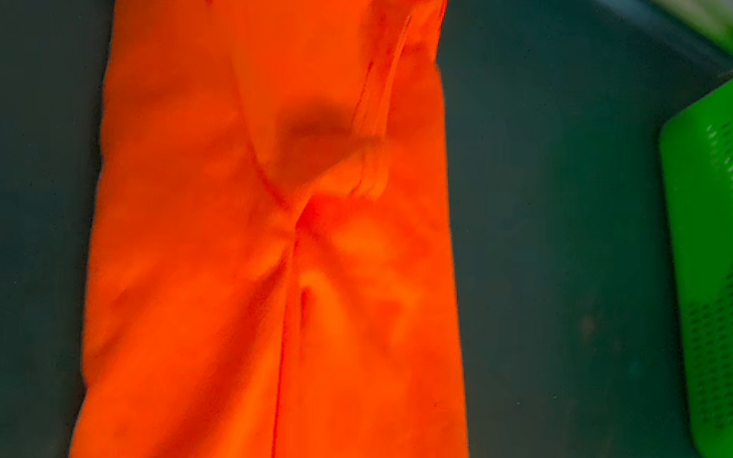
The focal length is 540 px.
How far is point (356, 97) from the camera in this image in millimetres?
313

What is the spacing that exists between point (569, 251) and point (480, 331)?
0.118 meters

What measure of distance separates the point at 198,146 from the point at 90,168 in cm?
4.8

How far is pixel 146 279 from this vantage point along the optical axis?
22.8cm

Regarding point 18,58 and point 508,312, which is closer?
point 18,58

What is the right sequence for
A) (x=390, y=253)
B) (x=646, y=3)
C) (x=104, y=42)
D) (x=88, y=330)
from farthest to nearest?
(x=646, y=3) > (x=390, y=253) > (x=104, y=42) > (x=88, y=330)

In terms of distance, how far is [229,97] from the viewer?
258mm

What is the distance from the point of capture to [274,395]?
0.796 feet

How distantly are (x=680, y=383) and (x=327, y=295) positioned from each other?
38.4 cm

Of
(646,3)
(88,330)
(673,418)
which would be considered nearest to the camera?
(88,330)

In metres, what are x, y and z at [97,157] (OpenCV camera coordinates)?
(-0.123, -0.030, 0.241)

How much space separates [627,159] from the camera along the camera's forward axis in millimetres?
499

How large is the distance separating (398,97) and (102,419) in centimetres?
22.9

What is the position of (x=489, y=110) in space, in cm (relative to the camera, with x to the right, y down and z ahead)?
(9.0, -8.1, 40.0)

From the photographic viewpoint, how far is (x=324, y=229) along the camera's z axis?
28.2cm

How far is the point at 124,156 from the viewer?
9.21 inches

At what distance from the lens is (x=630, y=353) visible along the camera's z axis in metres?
0.454

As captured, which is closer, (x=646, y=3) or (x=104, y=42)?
(x=104, y=42)

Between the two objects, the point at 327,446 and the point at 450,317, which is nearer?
the point at 327,446

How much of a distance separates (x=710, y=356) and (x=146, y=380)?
1.488 ft

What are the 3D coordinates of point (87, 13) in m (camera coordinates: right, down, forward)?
(-0.131, -0.094, 0.248)

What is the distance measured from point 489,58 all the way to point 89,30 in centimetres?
27.8

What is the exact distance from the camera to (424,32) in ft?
1.150
